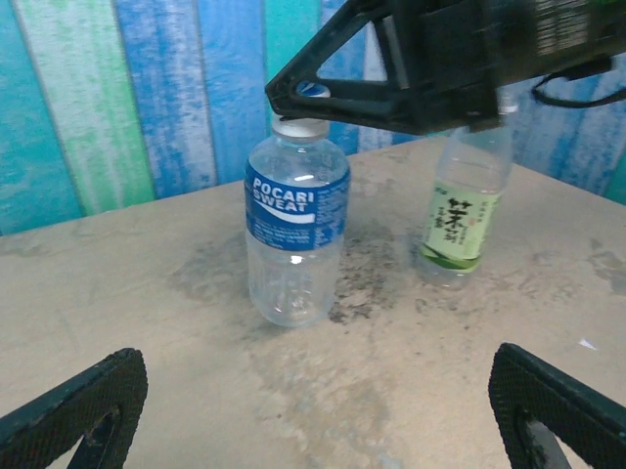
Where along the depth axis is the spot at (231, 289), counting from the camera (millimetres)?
391 millimetres

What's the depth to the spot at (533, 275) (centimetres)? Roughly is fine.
43 centimetres

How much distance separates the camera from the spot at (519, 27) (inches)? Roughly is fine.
5 inches

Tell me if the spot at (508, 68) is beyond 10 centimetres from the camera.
yes

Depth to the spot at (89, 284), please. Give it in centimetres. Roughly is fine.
39 centimetres

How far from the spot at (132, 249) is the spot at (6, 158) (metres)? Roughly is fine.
0.18 metres

